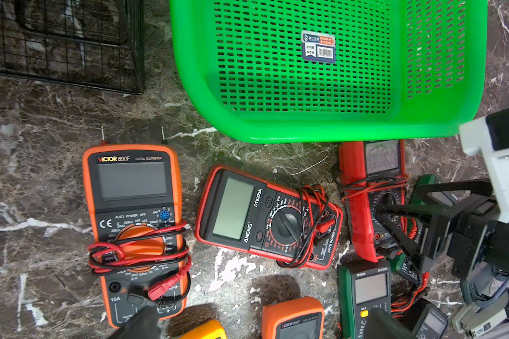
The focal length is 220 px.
Which of the orange multimeter at x=132, y=181 or the red multimeter at x=254, y=217 does not have the other one to its left, from the camera's view? Return JSON.
=> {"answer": "the orange multimeter"}
Is the claim 'the orange multimeter at x=132, y=181 is not on the right side of the photo' correct? Return JSON.
=> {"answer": "yes"}
